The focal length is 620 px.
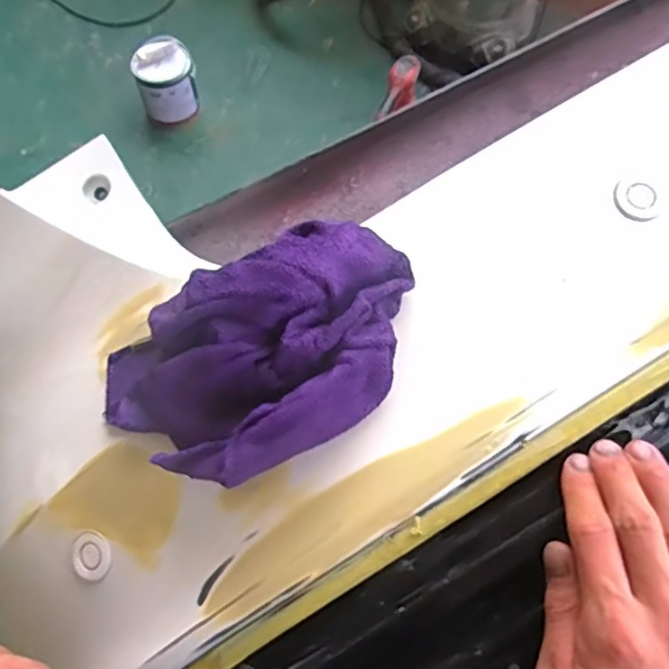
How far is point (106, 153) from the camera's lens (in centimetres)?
57.7

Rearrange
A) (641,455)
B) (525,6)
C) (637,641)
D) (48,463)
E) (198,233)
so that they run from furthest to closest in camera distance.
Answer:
(525,6), (198,233), (48,463), (641,455), (637,641)

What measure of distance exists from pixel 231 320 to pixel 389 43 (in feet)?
5.715

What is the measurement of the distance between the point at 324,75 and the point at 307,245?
5.572 feet

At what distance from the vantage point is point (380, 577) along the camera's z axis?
0.341 meters

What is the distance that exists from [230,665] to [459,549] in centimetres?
14.5

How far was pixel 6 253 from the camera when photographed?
0.562 meters

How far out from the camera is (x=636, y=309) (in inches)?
14.17

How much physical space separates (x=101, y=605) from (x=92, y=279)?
0.253 meters

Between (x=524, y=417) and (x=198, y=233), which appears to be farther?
(x=198, y=233)

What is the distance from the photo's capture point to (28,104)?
183.3 centimetres

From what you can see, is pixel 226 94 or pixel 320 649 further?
pixel 226 94

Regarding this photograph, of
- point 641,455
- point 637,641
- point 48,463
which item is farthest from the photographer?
point 48,463

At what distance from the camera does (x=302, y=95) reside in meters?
1.856

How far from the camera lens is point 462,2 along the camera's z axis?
174.9 cm

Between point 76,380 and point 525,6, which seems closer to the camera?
point 76,380

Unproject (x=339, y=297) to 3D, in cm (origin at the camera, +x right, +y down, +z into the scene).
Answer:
(0.3, -2.1, 35.5)

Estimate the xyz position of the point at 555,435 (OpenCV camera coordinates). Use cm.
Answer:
(12.0, 5.5, 33.8)

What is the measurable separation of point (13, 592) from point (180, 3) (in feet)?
6.618

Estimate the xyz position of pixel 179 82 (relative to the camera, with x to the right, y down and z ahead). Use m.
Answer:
(-0.417, -0.680, 1.682)

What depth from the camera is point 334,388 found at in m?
0.342

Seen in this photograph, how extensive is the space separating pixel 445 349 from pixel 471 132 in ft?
1.231

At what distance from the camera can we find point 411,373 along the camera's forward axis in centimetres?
37.1
